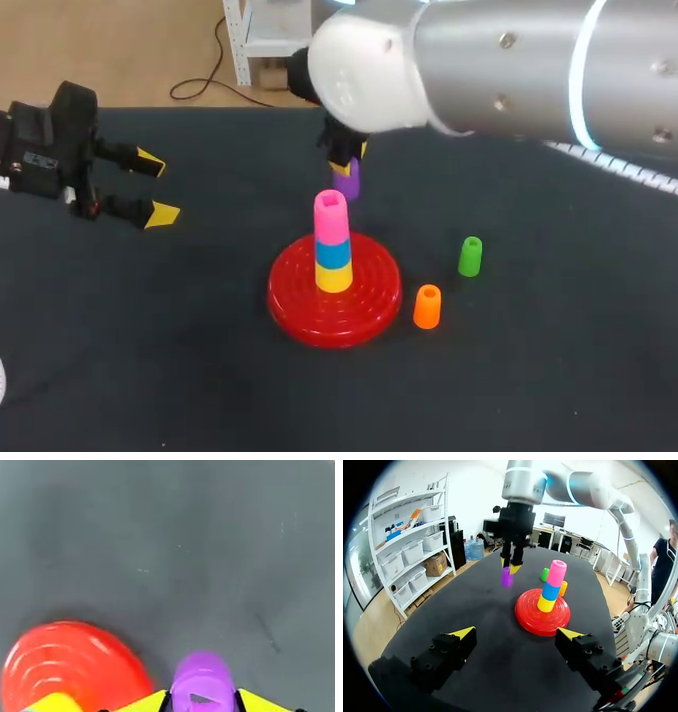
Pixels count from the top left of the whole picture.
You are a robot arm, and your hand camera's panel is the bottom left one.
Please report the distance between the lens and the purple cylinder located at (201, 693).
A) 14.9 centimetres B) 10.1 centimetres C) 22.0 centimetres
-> B
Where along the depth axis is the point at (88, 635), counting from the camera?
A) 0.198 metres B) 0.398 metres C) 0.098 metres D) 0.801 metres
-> A
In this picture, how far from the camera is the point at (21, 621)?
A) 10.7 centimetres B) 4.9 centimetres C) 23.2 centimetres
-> C
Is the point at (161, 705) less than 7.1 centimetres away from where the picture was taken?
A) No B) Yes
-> A
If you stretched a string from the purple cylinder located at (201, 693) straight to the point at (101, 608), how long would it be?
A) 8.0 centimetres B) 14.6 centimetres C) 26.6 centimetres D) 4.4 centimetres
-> B
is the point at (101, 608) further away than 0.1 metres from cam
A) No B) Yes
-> B
